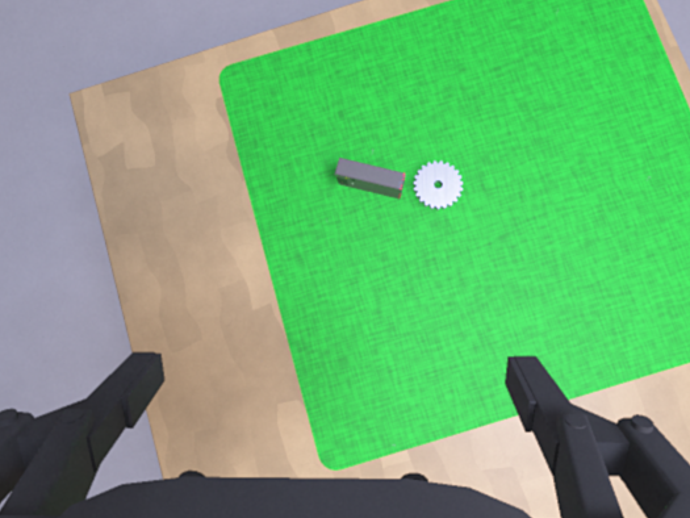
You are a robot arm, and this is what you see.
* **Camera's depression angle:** 82°
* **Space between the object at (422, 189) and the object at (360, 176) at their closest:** 0.8 cm
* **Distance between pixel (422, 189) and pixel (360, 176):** 5.8 cm
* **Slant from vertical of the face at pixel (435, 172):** 89°
